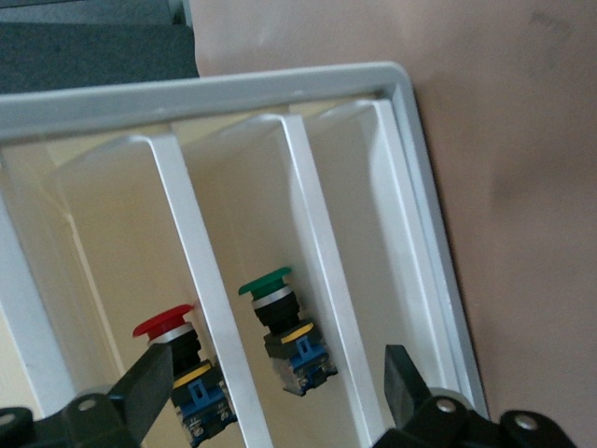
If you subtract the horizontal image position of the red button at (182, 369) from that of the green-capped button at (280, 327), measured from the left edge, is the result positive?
yes
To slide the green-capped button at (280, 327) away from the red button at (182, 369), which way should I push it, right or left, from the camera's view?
right
